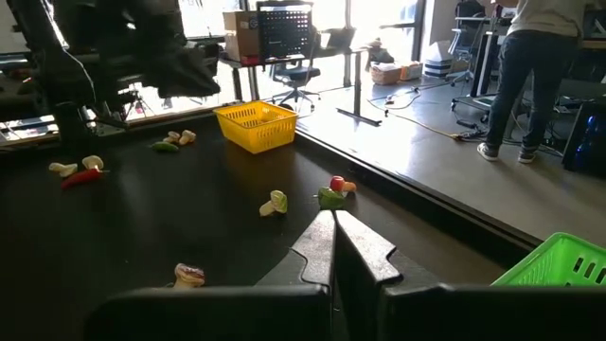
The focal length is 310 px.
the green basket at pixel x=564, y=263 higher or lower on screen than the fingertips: lower
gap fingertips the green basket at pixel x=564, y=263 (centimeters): 24.7
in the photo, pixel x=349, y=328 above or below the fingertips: below
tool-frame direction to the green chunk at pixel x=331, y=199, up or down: down
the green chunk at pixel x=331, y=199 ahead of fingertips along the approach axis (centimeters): 25.0
